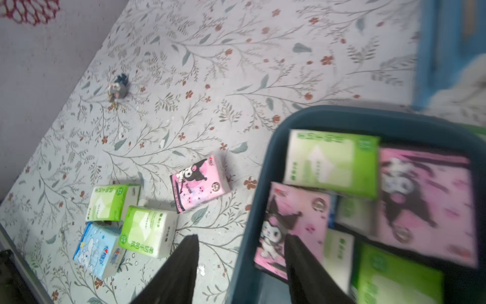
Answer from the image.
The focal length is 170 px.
Question: Reading the scene right to left like a line of text, which comes first, the green pack seen at 331,160 or the pink pack seen at 200,183?
Answer: The green pack

Question: Does the right half of the photo contain less or more of the green pack seen at 331,160 than the left half?
Answer: More

Question: Were the pink pack seen at 200,183 dragged directly away from the gripper, would it drift left or right in this view?
Answer: Left

